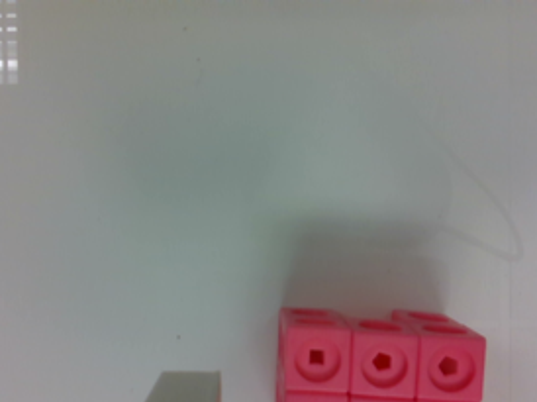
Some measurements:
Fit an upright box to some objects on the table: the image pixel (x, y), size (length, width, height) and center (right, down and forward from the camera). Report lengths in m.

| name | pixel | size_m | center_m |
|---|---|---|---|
| pink plastic cube block | [314, 344] | [0.020, 0.020, 0.038] | [0.014, 0.047, 0.196] |
| pink plastic cube block | [383, 353] | [0.021, 0.019, 0.038] | [0.034, 0.049, 0.197] |

